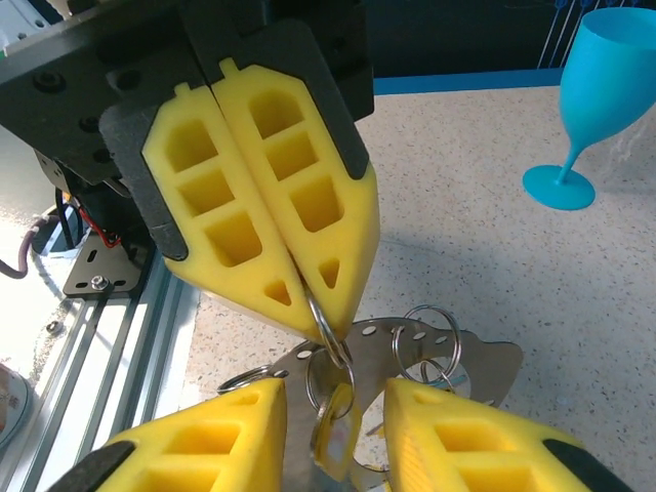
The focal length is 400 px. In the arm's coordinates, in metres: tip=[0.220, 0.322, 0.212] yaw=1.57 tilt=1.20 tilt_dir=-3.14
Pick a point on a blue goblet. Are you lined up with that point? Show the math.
Blue goblet: pixel (609, 74)
Spot straight below the gripper: below the image
Error right in the image ≈ 0.217 m
Error up in the image ≈ 0.275 m
Image right, in the arm's axes = (cos(yaw), sin(yaw)) = (cos(1.57), sin(1.57)) = (0.001, 1.000)
Image up, in the arm's axes = (-sin(yaw), cos(yaw)) = (-1.000, 0.001)
Move = error right × image right + error up × image up = 0.217 × (0.001, 1.000) + 0.275 × (-1.000, 0.001) = (-0.275, 0.217) m
New position = tip + move = (0.220, 0.322) + (-0.275, 0.217) = (-0.055, 0.539) m
Length of the move = √((-0.275)² + 0.217²) = 0.350 m
Lined up (within 0.02 m)? 0.350 ≥ 0.02, so no
